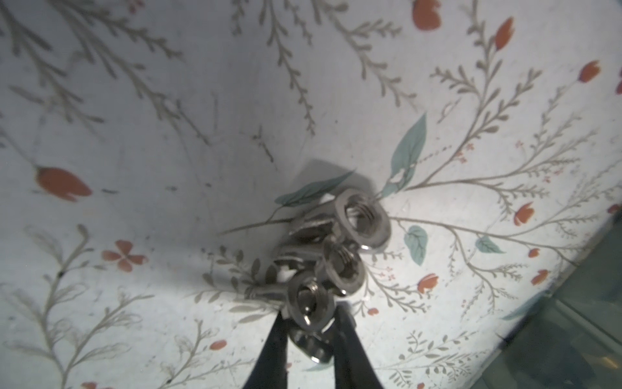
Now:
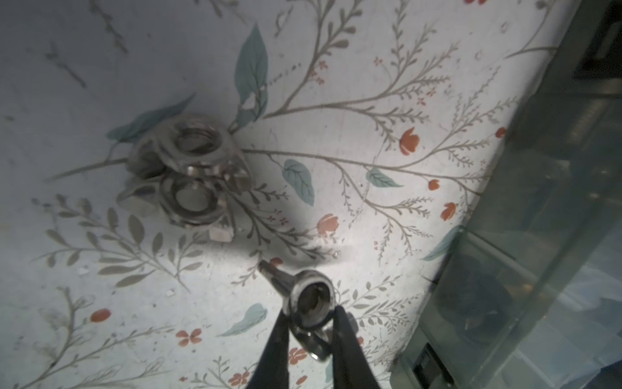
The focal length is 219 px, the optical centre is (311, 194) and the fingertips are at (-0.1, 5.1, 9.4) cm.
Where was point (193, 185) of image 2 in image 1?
[339, 250]
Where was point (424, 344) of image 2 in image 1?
out of view
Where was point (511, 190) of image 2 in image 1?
[609, 263]
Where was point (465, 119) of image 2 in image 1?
[582, 196]
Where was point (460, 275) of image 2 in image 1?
[539, 340]
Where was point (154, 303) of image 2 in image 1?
[262, 338]
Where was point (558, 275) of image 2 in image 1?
out of view
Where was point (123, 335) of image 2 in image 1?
[230, 362]
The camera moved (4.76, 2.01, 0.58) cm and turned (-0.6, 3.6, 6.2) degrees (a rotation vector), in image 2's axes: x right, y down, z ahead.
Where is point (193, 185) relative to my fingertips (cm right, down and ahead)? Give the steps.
In image 1: (339, 250)
Lens distortion: small
With the camera's turn undone = (339, 250) rotated by (0.6, -3.6, -6.2) degrees = (331, 245)
Parallax in x = 331 - 193 = 138 px
Pixels from centre = 331 - 311 = 20 px
Depth = (focal length · move right - pixels from centre · move ahead) / parallax = (219 · 4.76 - 20 · 0.58) / 138 = (1042.44 - 11.6) / 138 = 1030.84 / 138 = 7.5 cm
Right of the camera = (x - centre x) · depth / focal length = (193 - 311) · 7.5 / 219 = -4.0 cm
Down from the camera = (y - centre y) · depth / focal length = (185 - 194) · 7.5 / 219 = -0.3 cm
Offset = (right, down, depth) - fingertips = (-4.0, -0.3, 7.5) - (-0.1, 5.1, 9.4) = (-3.9, -5.4, -1.9) cm
Between the fingers? no
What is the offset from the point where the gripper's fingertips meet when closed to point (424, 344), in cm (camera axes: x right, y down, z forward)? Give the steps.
In image 1: out of view, so can't triangulate
Depth ≈ 15.7 cm
Right of the camera ≈ 8.2 cm
Down from the camera ≈ 10.1 cm
Offset = (right, down, depth) - fingertips = (8.2, 10.1, 15.7) - (-0.1, 5.1, 9.4) = (8.3, 5.0, 6.3) cm
Between the fingers? no
